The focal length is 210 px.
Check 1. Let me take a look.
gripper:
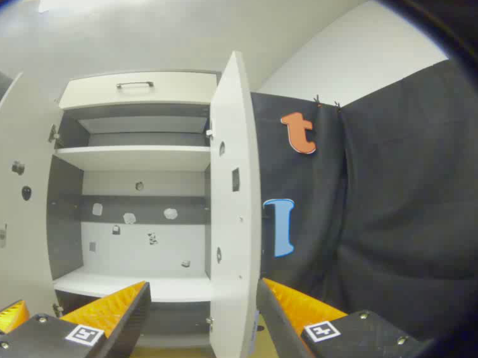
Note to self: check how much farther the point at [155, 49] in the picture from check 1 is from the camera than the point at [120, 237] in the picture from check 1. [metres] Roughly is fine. 0.79 meters
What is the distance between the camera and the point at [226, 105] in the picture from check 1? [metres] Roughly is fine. 0.39 meters
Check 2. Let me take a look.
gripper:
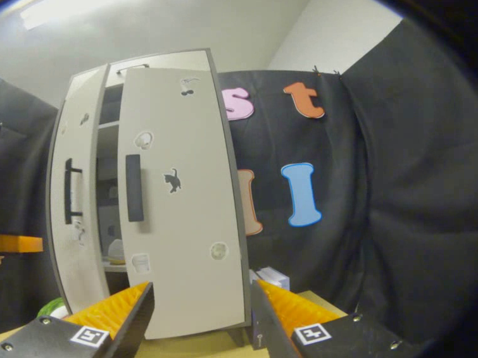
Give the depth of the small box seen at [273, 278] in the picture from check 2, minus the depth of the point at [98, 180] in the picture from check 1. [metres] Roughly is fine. -0.15 meters
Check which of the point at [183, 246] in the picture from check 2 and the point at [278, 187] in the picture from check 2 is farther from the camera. the point at [278, 187] in the picture from check 2
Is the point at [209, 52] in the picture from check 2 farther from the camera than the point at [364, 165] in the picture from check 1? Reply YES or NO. NO
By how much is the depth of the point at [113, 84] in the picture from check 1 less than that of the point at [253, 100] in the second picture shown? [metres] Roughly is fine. 0.51 meters
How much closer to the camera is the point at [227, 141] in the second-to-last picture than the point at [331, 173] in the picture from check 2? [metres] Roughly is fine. 0.52 meters
